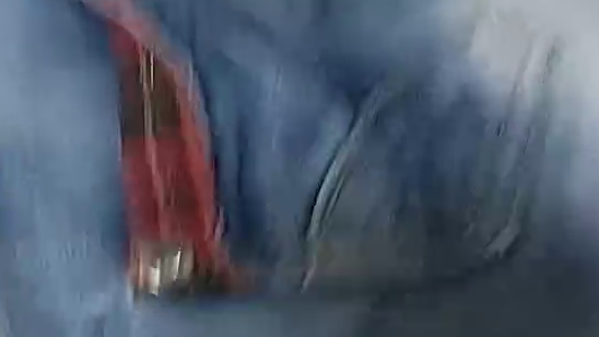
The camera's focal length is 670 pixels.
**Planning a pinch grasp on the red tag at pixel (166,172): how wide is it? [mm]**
17 mm

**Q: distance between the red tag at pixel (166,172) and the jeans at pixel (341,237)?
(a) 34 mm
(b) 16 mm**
a

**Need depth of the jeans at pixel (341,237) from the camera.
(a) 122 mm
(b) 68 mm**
a

